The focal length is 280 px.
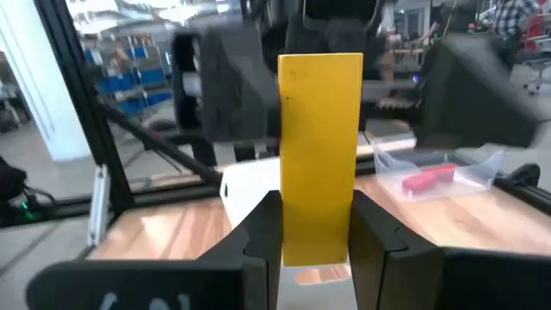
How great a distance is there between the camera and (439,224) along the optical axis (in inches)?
16.73

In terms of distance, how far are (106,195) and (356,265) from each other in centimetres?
58.1

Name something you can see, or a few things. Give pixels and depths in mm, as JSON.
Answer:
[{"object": "yellow bar", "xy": [318, 146], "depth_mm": 89}]

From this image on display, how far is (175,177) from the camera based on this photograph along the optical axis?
679 millimetres

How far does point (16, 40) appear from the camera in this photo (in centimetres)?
311.9

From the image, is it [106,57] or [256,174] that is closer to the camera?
[256,174]

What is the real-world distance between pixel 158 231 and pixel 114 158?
17.8 centimetres

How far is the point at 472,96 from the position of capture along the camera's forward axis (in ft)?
0.389

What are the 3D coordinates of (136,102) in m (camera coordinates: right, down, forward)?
(-2.414, -0.904, 4.689)

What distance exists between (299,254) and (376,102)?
102mm

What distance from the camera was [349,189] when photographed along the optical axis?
0.302ft

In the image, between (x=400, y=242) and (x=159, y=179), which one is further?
(x=159, y=179)

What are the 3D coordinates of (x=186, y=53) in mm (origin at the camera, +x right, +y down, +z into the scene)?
(-46, -51, 138)

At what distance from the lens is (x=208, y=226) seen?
49.8 centimetres

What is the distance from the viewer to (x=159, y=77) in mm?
4774

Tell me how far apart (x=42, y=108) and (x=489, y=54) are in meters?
4.460

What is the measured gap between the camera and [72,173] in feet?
10.279

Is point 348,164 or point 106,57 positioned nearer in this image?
point 348,164
